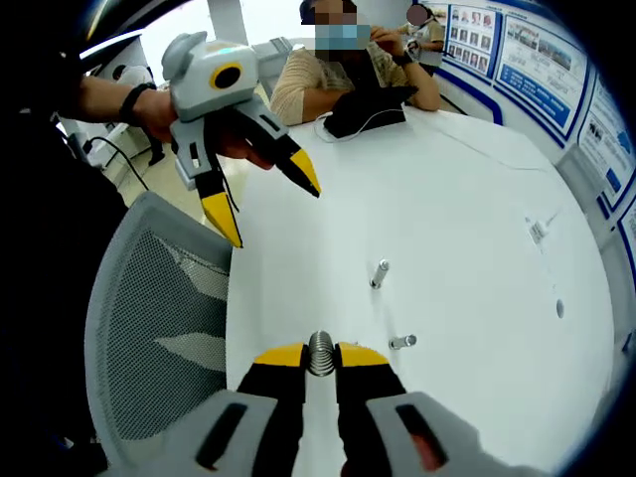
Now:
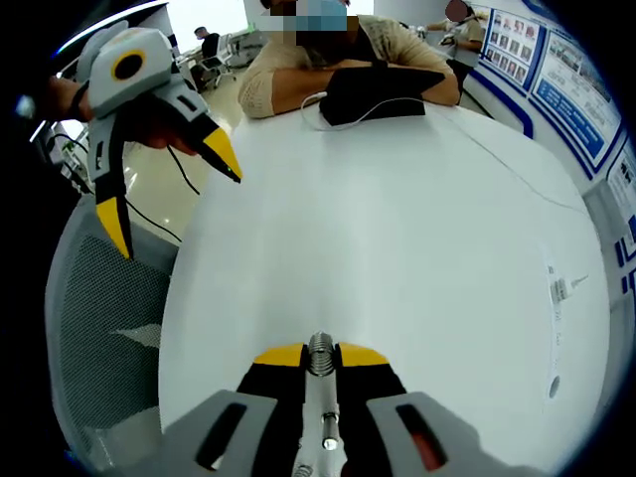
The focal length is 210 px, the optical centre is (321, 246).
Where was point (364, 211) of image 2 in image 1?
[379, 195]
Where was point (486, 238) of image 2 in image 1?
[469, 204]
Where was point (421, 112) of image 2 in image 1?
[403, 119]
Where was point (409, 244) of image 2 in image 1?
[416, 213]
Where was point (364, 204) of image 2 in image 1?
[378, 191]
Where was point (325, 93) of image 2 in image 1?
[331, 113]
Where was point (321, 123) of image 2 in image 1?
[328, 136]
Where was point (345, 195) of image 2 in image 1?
[363, 186]
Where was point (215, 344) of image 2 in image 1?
[285, 308]
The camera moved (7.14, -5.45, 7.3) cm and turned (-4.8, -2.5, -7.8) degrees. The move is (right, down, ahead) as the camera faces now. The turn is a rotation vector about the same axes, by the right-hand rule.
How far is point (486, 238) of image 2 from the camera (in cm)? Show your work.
In image 1: (469, 204)
Lens distortion: too large to triangulate
Depth ≈ 22.5 cm
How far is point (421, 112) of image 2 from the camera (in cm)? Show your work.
In image 1: (403, 119)
Lens distortion: too large to triangulate
Depth ≈ 35.3 cm
